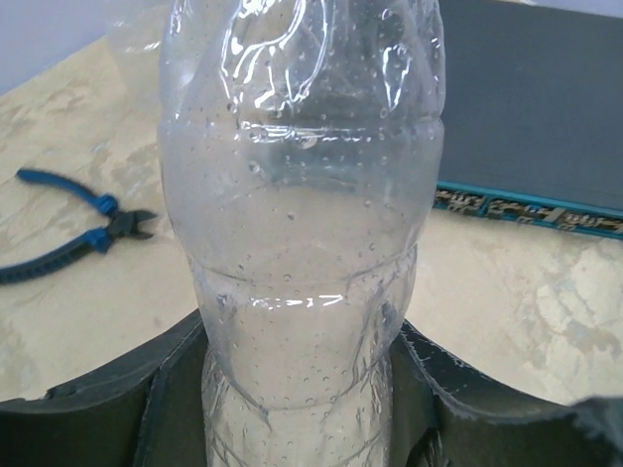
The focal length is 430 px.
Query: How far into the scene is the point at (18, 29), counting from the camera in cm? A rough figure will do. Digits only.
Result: 46
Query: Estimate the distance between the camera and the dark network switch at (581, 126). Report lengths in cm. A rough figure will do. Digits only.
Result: 42
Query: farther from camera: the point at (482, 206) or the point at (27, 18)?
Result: point at (27, 18)
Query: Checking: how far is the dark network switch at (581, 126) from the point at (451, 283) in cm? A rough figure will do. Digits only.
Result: 21
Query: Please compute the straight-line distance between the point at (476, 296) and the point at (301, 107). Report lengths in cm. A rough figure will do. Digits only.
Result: 34
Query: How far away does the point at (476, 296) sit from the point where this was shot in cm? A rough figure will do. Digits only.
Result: 38
